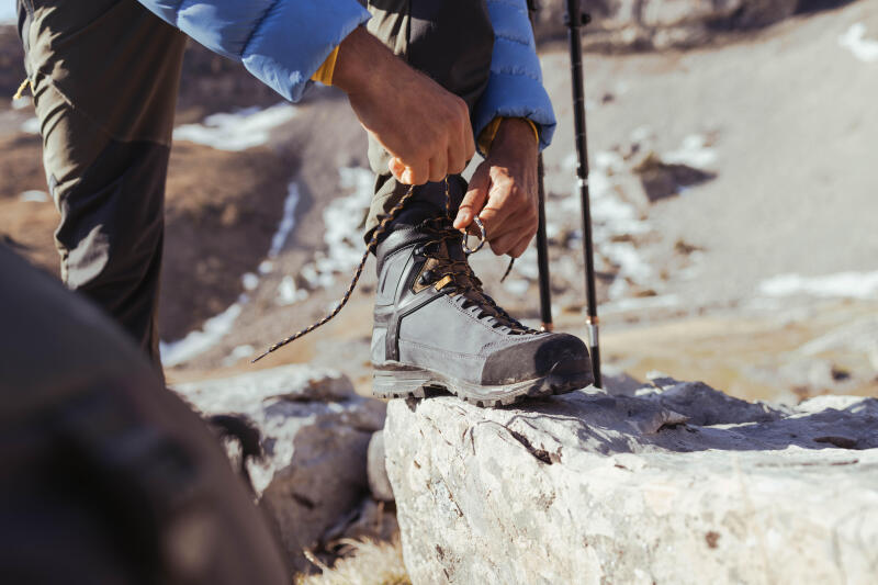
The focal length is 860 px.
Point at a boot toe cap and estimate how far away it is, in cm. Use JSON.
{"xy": [538, 360], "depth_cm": 94.1}
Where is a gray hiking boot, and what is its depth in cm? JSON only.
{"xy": [456, 325], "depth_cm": 102.6}
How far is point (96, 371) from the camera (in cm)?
47.3
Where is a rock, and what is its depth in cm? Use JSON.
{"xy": [300, 445], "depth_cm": 150.0}
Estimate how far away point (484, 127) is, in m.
1.113
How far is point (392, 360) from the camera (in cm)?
110.0
